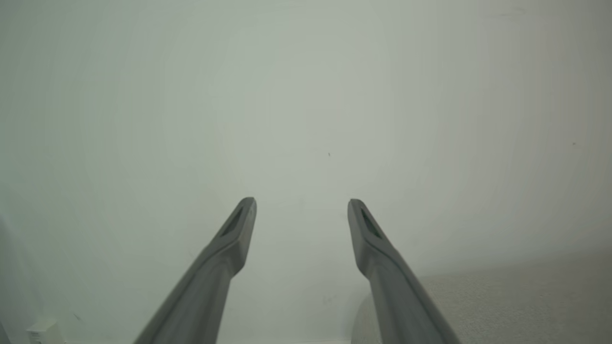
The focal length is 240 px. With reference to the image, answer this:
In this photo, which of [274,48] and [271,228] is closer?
[274,48]

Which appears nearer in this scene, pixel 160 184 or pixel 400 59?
pixel 400 59

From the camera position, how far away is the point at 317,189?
1.877 feet

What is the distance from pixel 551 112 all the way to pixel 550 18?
0.193 meters

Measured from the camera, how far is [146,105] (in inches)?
22.45

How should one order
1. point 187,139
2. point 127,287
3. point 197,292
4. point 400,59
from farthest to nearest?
point 127,287
point 187,139
point 400,59
point 197,292

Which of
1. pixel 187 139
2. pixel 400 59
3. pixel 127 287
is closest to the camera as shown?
pixel 400 59

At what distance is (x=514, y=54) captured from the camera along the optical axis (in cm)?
46.1

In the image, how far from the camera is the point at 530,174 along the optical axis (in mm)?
506

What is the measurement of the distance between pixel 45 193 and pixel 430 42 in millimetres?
1097

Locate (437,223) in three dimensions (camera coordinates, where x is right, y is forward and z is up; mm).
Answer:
(326, 558, -79)

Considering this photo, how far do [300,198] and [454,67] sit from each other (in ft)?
1.469

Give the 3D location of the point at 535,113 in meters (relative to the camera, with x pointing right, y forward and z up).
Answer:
(0.505, 0.479, 0.168)

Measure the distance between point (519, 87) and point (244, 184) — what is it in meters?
0.658

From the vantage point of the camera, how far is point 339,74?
0.512 m

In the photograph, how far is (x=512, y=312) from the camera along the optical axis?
0.982ft

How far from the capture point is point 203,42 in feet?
1.720

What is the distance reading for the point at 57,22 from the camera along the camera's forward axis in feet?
1.758

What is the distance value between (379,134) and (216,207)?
445mm

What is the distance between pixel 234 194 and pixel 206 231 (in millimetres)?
134

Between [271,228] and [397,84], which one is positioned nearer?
[397,84]

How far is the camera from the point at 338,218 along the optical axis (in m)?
0.582

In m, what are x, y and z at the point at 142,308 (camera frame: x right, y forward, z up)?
(-0.499, 0.703, -0.366)
